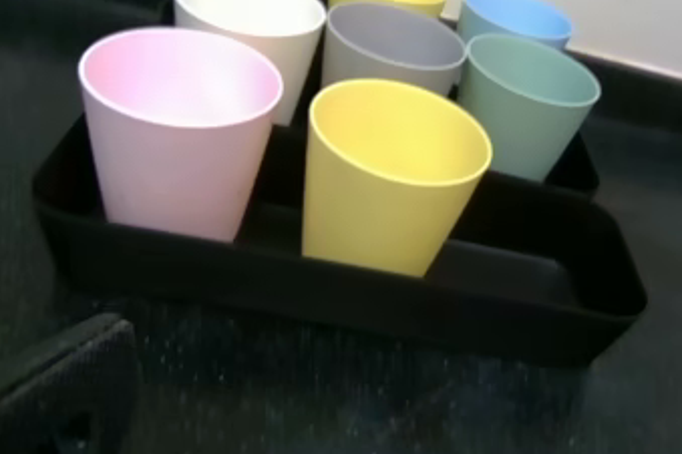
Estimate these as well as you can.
To grasp the pink cup seen at (x=182, y=89), the gripper must open about 7 cm.
In reality, the yellow cup seen at (x=397, y=147) is 7 cm wide.
Comparing how far the pink cup seen at (x=182, y=89) and the black tray seen at (x=550, y=258) are from the camera, the nearer is the pink cup.
